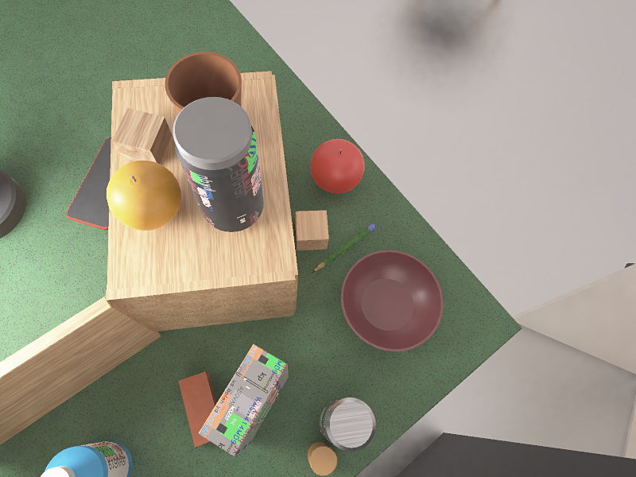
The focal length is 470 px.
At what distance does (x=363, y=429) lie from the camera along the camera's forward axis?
484 millimetres

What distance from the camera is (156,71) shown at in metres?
0.786

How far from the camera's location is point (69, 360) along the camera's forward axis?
1.636 feet

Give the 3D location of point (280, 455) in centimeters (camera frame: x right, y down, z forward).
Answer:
(-4.8, 27.6, 59.3)

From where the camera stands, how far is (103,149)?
2.363 ft

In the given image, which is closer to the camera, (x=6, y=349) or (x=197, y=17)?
(x=6, y=349)

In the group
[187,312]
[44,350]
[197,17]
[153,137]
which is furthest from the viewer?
[197,17]

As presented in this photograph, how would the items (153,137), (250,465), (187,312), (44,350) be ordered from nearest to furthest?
(44,350)
(153,137)
(187,312)
(250,465)

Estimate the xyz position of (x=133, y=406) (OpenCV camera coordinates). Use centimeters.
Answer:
(-23.8, 21.8, 60.3)

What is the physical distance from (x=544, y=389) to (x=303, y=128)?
125.3cm

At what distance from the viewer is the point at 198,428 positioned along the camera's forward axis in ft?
1.877

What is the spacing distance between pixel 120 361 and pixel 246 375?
24.9 centimetres

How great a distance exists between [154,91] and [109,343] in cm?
29.6

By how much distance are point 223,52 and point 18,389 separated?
0.599m

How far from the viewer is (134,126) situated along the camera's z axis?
48.9cm

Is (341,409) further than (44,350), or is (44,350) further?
(341,409)

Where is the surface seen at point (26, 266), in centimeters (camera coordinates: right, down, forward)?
(-41.2, 4.0, 65.9)

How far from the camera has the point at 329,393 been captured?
622 millimetres

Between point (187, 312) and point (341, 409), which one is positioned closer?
point (341, 409)

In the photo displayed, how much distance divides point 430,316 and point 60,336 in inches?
17.64

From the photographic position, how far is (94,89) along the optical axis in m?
0.767

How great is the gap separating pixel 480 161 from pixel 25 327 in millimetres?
1600

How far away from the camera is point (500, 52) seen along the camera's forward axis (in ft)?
6.509
